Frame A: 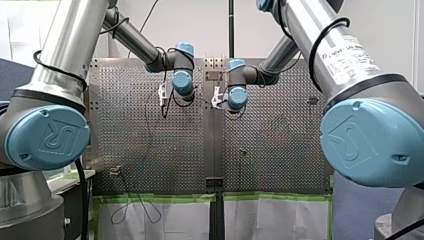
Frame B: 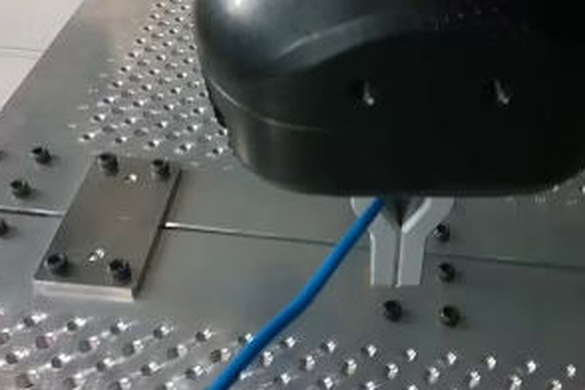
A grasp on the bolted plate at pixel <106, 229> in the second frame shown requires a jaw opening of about 0.054 meters.
